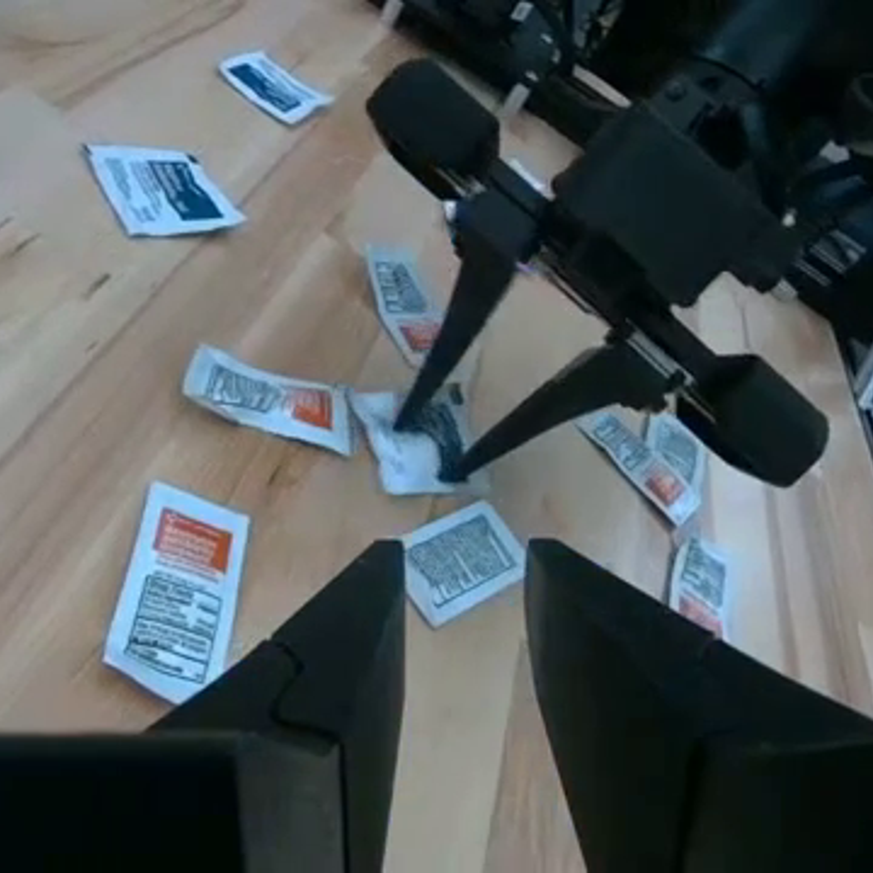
### What's the minimum gripper opening that fits around the orange-printed packet at pixel (175, 617)?
about 1.2 inches

### How far is the orange-printed packet at pixel (175, 617) from where the picture was taken?
about 8.1 inches

